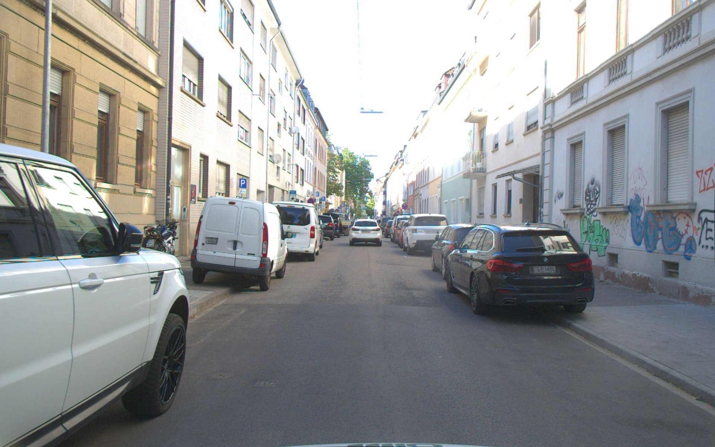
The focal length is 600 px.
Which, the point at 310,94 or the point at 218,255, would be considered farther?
the point at 310,94

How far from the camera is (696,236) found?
10960mm

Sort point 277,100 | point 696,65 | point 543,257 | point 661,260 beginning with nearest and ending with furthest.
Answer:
1. point 543,257
2. point 696,65
3. point 661,260
4. point 277,100

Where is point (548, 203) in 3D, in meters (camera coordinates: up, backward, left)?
(0.52, -19.52, -6.02)

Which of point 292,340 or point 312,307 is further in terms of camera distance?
point 312,307

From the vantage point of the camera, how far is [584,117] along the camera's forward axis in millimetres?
16786

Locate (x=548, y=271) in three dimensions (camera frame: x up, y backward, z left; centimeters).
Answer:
(-76, -930, -286)

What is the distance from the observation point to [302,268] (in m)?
18.1

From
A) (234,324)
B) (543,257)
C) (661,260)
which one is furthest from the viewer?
(661,260)

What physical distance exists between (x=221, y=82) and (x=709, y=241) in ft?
61.1

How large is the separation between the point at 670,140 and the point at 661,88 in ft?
3.46

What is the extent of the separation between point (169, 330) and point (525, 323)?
622cm

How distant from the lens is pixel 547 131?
19764 mm

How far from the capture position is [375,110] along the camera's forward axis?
3464 cm

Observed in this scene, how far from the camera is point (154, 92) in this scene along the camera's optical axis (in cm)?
1660

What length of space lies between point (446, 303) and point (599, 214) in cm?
648

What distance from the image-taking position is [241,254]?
12.2 m

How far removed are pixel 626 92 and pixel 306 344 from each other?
10344 mm

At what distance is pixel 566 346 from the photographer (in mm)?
7711

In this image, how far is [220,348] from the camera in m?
7.14

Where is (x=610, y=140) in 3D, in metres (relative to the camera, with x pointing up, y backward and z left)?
(1.87, -15.02, -6.17)

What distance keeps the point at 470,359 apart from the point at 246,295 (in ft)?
20.4

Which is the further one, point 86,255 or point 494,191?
point 494,191
